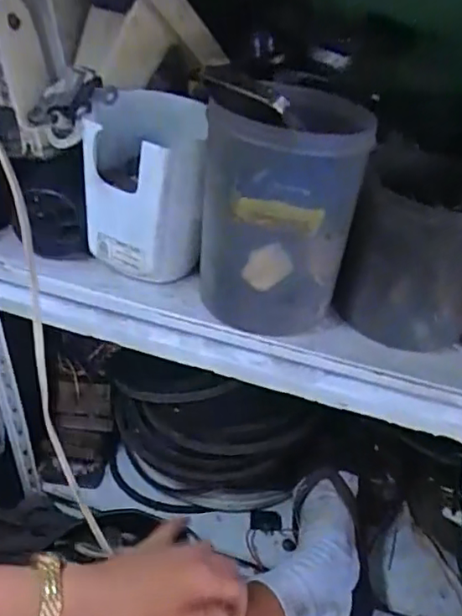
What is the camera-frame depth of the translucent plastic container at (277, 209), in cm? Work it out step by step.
Edges: (283, 83), (283, 336)
True size across the line of sight ≈ 21.5 cm
Size in pixels = 336 − 83 = 253 px
Focal length ≈ 590 px
Depth = focal length × true size ÷ size in pixels = 590 × 21.5 ÷ 253 = 50.1 cm
